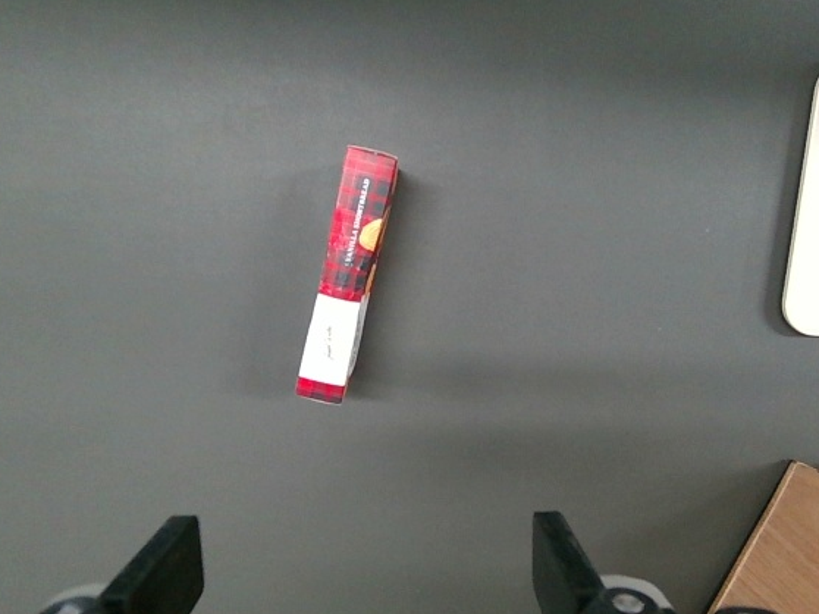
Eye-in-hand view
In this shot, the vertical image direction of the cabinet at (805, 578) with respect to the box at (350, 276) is down.
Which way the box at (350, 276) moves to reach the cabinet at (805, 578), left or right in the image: right.
